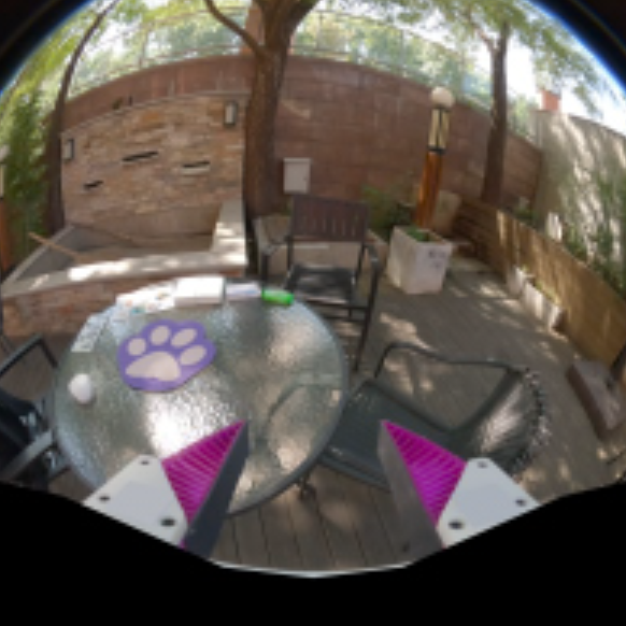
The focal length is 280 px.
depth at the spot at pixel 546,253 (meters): 2.42
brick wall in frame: Yes
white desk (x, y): Not in the image
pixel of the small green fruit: Not in view
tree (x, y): 269,91
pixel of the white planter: 424,259
